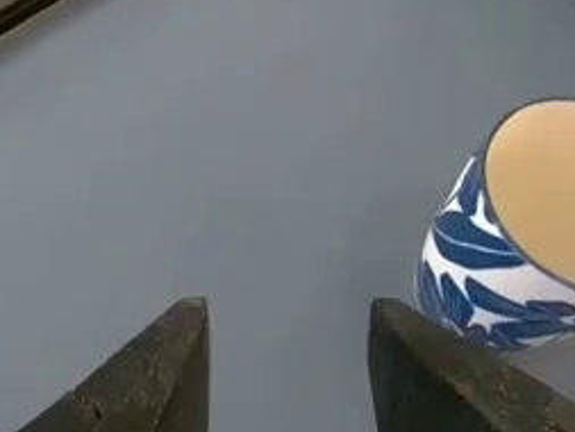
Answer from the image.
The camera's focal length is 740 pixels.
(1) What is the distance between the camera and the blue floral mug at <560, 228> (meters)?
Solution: approximately 0.316 m
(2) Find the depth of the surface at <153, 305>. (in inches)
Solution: approximately 13.3 in
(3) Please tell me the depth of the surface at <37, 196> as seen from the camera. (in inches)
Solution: approximately 13.9 in
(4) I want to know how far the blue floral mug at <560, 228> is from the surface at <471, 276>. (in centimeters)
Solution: approximately 5.2 cm
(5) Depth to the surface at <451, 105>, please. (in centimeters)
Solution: approximately 41.7 cm
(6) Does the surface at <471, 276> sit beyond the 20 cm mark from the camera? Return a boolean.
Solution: true
